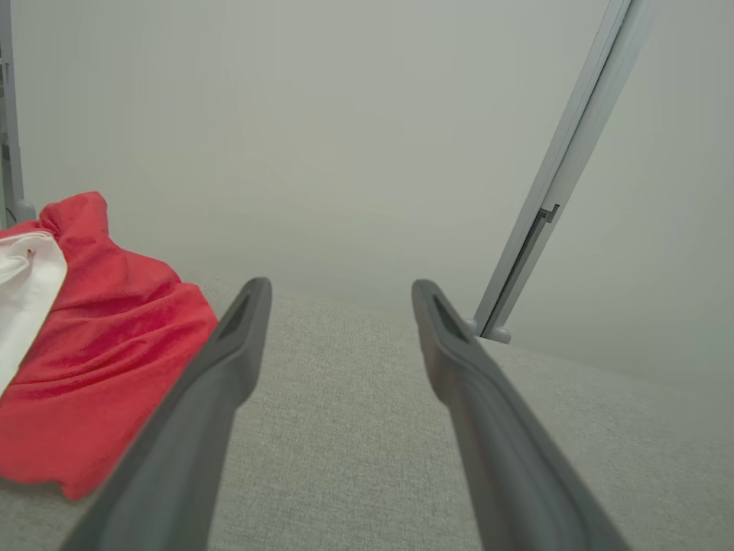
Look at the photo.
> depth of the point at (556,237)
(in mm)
Roughly 682 millimeters from the viewpoint.
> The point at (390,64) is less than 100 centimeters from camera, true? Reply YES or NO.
YES
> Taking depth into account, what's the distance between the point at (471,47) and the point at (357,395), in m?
0.547 meters or so.
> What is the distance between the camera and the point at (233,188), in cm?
Depth: 68.8 centimeters.
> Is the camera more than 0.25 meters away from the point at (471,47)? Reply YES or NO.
YES
